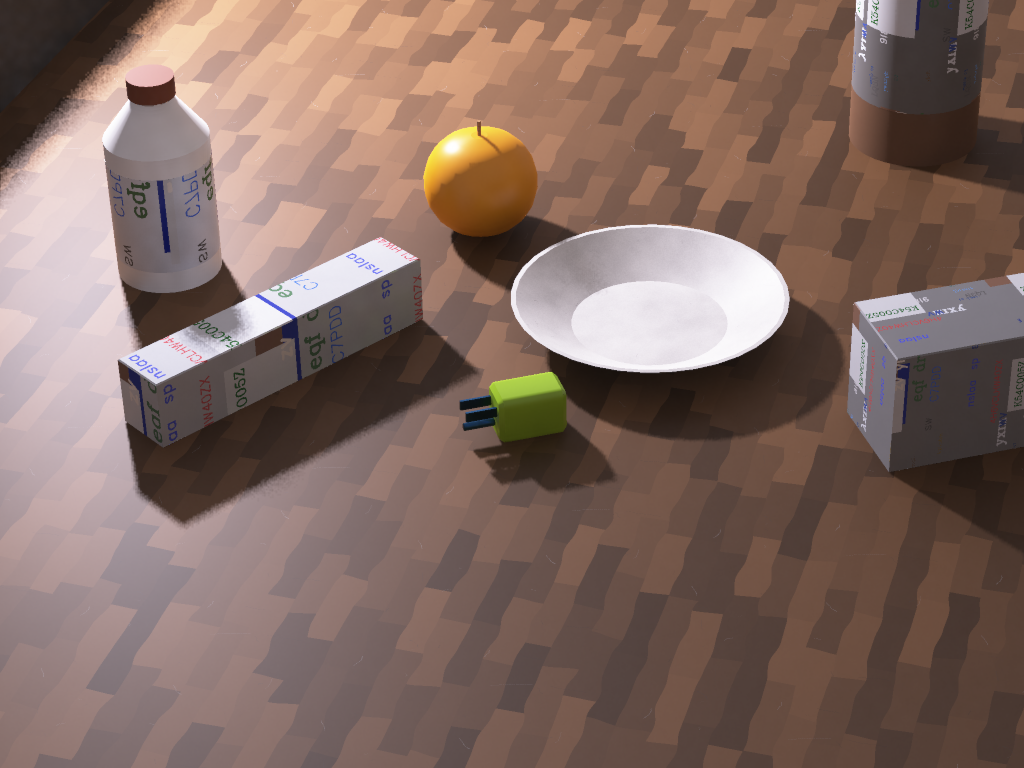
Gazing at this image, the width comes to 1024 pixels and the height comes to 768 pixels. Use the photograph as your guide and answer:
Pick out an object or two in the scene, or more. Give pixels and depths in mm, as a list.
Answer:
- box (270, 341): 1546 mm
- bottle (161, 187): 1622 mm

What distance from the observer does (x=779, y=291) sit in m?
1.61

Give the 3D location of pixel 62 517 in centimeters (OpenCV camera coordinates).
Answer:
(-25.2, 7.5, 146.8)

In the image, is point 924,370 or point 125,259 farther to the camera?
point 125,259

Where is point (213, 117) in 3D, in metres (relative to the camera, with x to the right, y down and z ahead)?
(-0.212, -0.190, 1.859)

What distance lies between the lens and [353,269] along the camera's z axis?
159.8 centimetres

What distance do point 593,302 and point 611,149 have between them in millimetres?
205

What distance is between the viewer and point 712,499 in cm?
147.0

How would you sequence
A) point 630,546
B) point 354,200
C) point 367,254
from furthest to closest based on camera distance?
point 354,200
point 367,254
point 630,546

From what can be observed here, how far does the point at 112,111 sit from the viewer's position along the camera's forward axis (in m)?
1.87

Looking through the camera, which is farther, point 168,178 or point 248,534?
point 168,178

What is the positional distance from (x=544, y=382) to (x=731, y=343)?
0.14 m

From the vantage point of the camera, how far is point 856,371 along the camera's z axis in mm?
1510

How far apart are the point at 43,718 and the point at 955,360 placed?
1.752ft

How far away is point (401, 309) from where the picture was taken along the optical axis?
1614mm

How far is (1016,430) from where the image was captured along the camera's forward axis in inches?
58.91

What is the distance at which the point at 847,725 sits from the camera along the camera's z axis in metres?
1.31

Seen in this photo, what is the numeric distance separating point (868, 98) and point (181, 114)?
0.47 metres
